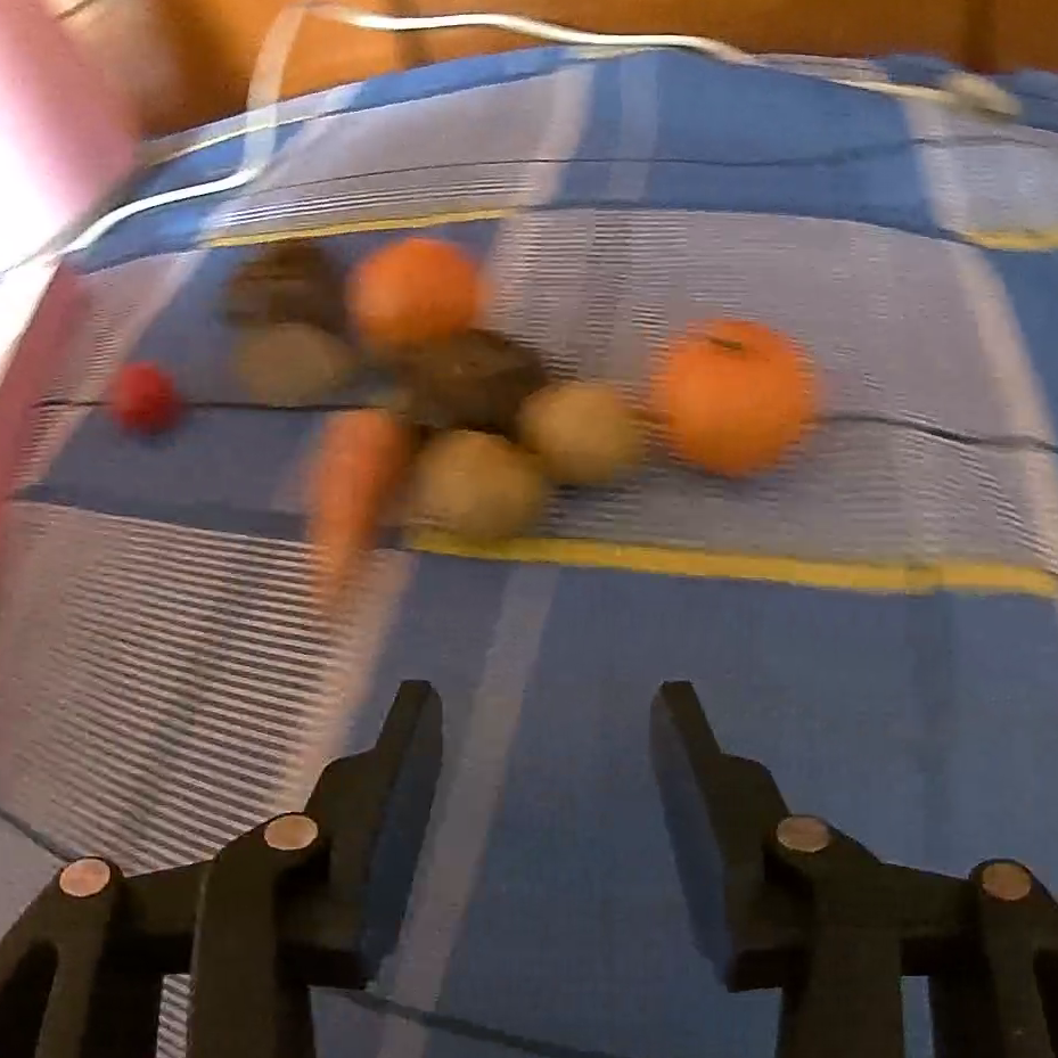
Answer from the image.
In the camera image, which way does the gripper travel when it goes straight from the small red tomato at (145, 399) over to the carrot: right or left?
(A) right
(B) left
A
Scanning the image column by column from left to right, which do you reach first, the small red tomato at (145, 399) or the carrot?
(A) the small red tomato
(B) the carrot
A
